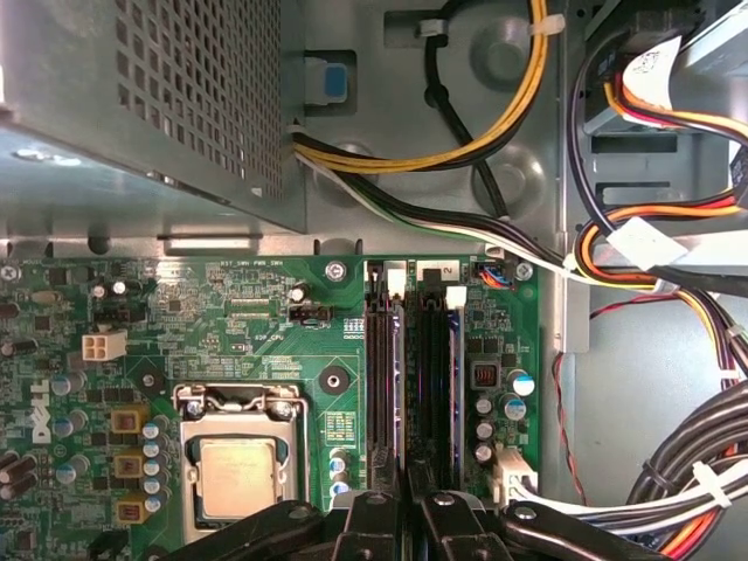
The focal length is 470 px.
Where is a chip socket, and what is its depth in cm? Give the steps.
Pixel: (239, 473)
Edge pixels: (181, 464), (306, 454)
Span in pixels = √((306 − 181)² + (464 − 454)²) = 125 px
Real span ≈ 4.9 cm
Distance = focal length × real span / span in pixels = 470 × 4.9 / 125 = 18.4 cm
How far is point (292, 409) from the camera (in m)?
0.182
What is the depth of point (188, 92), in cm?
8.0
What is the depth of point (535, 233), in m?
0.188
